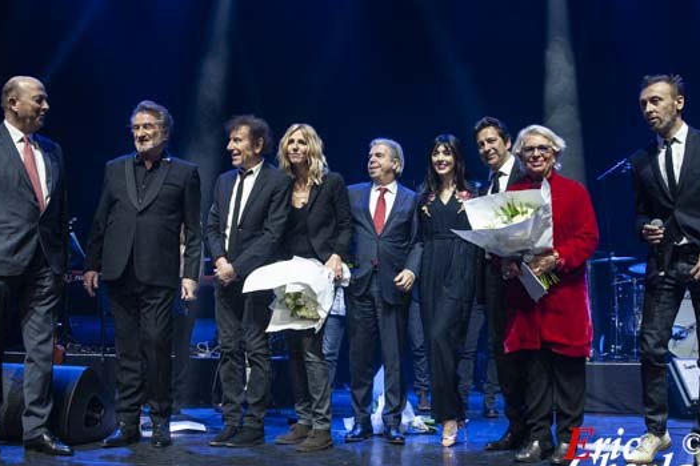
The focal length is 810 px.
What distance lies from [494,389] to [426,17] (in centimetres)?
435

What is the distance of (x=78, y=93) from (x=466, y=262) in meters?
5.69

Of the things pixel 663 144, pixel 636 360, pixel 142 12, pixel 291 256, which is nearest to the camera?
pixel 663 144

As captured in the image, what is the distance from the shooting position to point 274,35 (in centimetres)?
884

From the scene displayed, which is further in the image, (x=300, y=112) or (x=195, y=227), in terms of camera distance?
(x=300, y=112)

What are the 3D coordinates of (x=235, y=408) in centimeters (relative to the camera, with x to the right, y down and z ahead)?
(-61, 93, 431)

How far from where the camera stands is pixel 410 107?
8901 mm

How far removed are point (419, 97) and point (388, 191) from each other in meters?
4.43

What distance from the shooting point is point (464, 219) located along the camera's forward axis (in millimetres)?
4461

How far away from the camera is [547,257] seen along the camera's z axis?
3700mm

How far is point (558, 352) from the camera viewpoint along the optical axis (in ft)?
12.4

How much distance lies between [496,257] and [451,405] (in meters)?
0.86

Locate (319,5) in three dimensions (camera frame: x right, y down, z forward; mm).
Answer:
(-334, -2469, 8853)

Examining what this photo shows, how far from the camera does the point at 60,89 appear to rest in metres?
8.48

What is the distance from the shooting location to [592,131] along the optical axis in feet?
28.3

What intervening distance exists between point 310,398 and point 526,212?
1595 mm

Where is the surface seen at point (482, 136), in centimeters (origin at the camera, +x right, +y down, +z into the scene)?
(71, -52, 440)

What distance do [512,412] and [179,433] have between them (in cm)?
196

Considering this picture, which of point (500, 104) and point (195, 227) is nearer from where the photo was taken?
point (195, 227)

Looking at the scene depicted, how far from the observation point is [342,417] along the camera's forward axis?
587 centimetres

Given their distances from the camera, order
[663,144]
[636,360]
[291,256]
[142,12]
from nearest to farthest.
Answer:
[663,144] → [291,256] → [636,360] → [142,12]

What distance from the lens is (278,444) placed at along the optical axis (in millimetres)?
4309

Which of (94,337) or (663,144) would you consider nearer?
(663,144)
